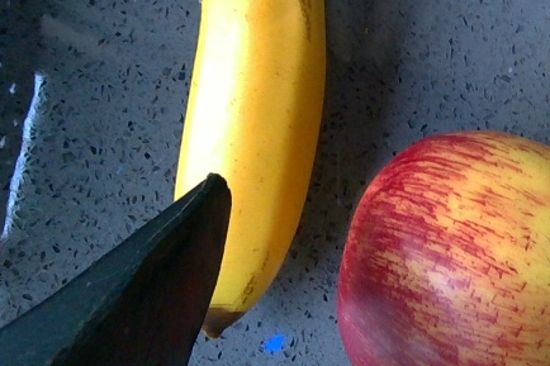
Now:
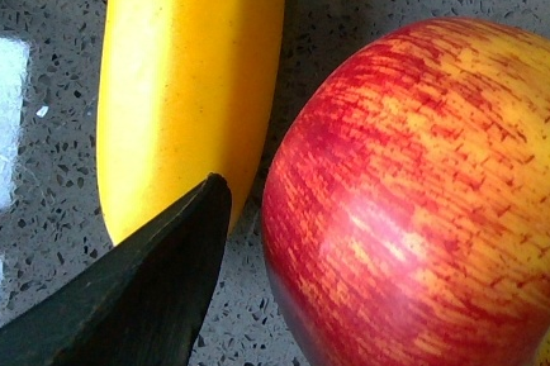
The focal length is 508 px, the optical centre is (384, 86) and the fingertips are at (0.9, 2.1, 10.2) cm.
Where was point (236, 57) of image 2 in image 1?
[290, 139]
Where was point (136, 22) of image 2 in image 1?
[213, 109]
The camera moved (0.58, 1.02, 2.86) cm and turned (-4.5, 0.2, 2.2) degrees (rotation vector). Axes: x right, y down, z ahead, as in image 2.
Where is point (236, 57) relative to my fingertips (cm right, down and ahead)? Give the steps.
In image 1: (290, 139)
Lens distortion: small
Without the rotation = (290, 139) rotated by (4.5, -0.2, -2.2) degrees = (290, 103)
Parallax in x = 290 - 236 = 54 px
Pixels from centre = 290 - 384 = -94 px
Depth = (focal length · move right - pixels from centre · move ahead) / parallax = (508 · 0.58 - (-94) · 2.86) / 54 = (294.64 - (-268.84)) / 54 = 563.48 / 54 = 10.4 cm
Right of the camera = (x - centre x) · depth / focal length = (236 - 384) · 10.4 / 508 = -3.0 cm
Down from the camera = (y - centre y) · depth / focal length = (57 - 86) · 10.4 / 508 = -0.6 cm
Offset = (right, down, depth) - fingertips = (-3.0, -0.6, 10.4) - (0.9, 2.1, 10.2) = (-3.9, -2.7, 0.2) cm
Would the fingertips close on that exact spot? no
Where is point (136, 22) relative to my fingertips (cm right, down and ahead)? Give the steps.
In image 1: (213, 109)
Lens distortion: small
Without the rotation = (213, 109) rotated by (4.5, -0.2, -2.2) degrees = (211, 76)
Parallax in x = 211 - 136 = 75 px
Pixels from centre = 211 - 384 = -173 px
Depth = (focal length · move right - pixels from centre · move ahead) / parallax = (508 · 0.58 - (-173) · 2.86) / 75 = (294.64 - (-494.78)) / 75 = 789.42 / 75 = 10.5 cm
Right of the camera = (x - centre x) · depth / focal length = (136 - 384) · 10.5 / 508 = -5.1 cm
Down from the camera = (y - centre y) · depth / focal length = (22 - 86) · 10.5 / 508 = -1.3 cm
Offset = (right, down, depth) - fingertips = (-5.1, -1.3, 10.5) - (0.9, 2.1, 10.2) = (-6.0, -3.4, 0.3) cm
Would the fingertips close on that exact spot? no
